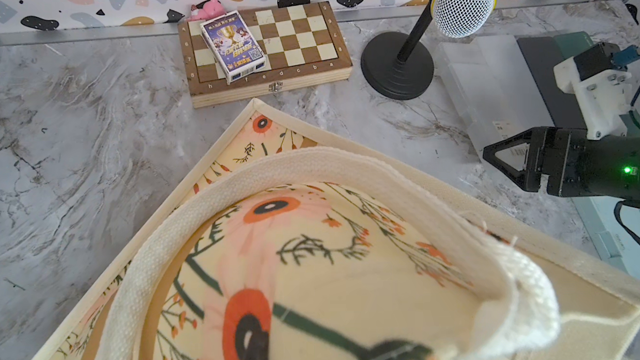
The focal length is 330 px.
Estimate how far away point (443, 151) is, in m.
0.48
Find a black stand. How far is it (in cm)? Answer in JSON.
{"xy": [398, 66], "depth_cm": 50.4}
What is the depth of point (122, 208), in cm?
40.6
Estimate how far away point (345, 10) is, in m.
0.57
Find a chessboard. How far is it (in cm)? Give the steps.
Position in the image: (298, 35)
Opposite edges: (257, 10), (273, 92)
Apparent size = √((273 - 257)² + (92 - 10)²) = 84 px
Actual size ≈ 12.8 cm
Depth = focal length × actual size / apparent size = 330 × 12.8 / 84 = 50.3 cm
